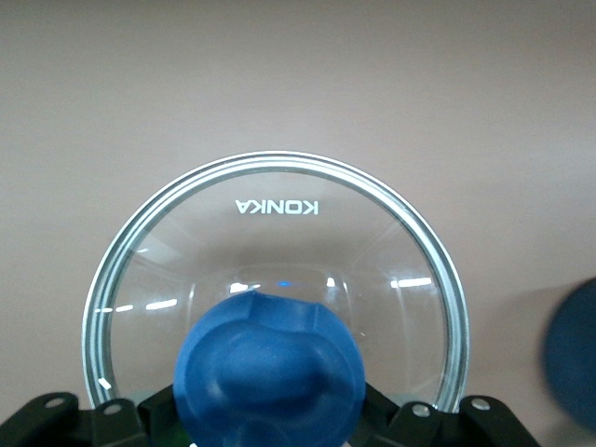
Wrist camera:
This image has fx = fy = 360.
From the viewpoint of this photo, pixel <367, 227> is 0.326 metres away.
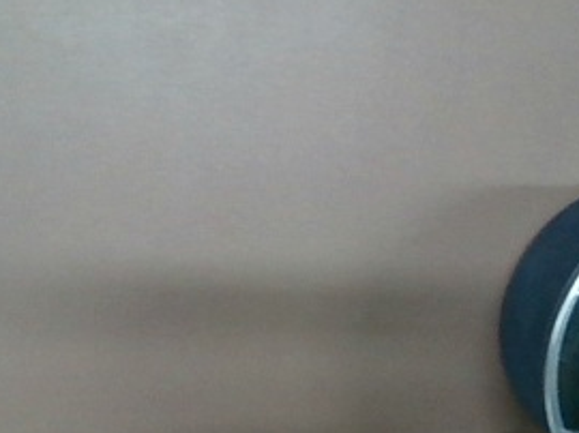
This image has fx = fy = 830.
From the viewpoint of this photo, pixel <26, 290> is 0.429 metres away.
